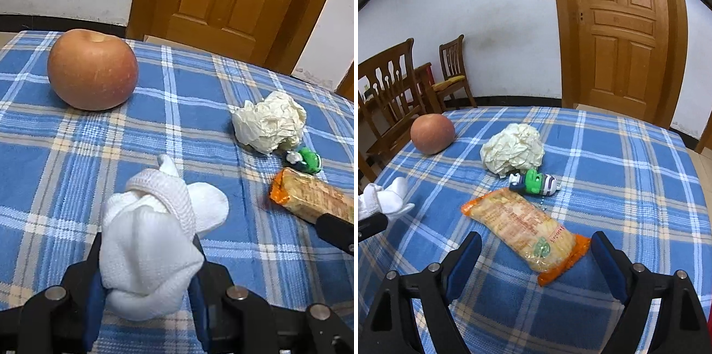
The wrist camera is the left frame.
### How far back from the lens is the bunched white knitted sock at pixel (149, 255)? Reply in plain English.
Around 0.088 meters.

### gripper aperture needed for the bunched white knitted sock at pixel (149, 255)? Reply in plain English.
Something like 0.041 meters.

